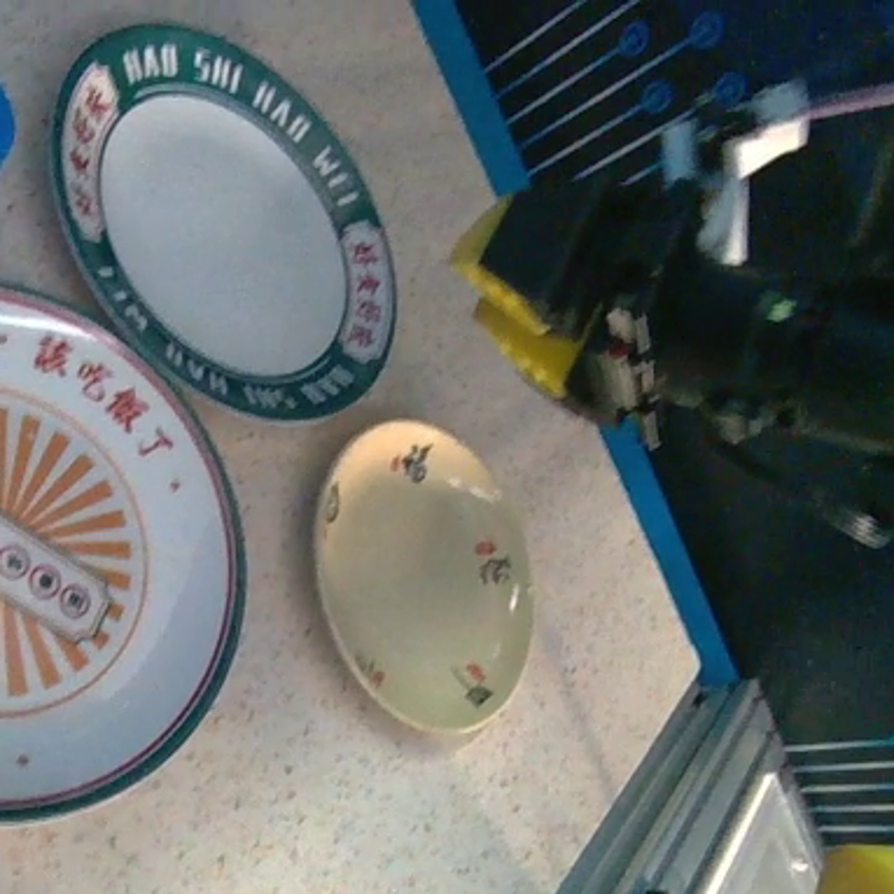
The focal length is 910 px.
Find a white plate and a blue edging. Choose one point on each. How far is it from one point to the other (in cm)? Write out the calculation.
White plate: at (421, 549), depth ≈ 45.6 cm
Blue edging: at (447, 33), depth ≈ 58.5 cm
Difference in the image plane ≈ 33.7 cm
Depth difference = 58.5 - 45.6 = 12.9 cm
Total distance = √(difference in the image plane² + depth difference²) = √(33.7² + 12.9²) = 36.1 cm
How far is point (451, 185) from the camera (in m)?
0.54
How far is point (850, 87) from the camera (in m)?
0.50
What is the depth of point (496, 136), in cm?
60.0
